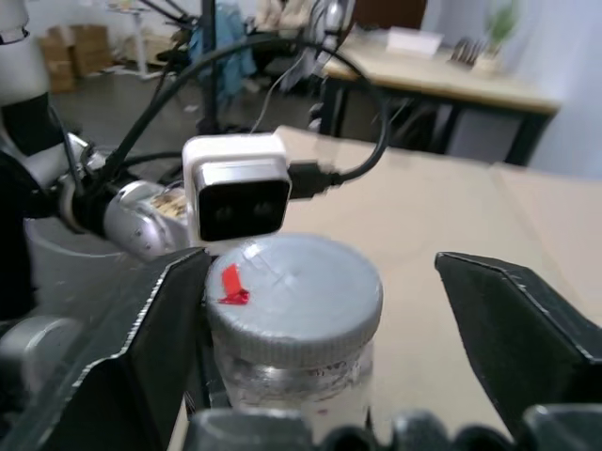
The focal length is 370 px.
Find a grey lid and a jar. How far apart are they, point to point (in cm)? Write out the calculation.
Grey lid: at (312, 310), depth ~ 8.7 cm
Jar: at (293, 348), depth ~ 8.0 cm
Offset in the image plane ~ 0.8 cm
Depth offset = 8.7 - 8.0 = 0.7 cm
Distance = sqrt(offset in the image plane**2 + depth offset**2) = sqrt(0.8**2 + 0.7**2) = 1.1 cm
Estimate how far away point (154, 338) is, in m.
0.064
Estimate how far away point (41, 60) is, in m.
0.277
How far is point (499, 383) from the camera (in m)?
0.075
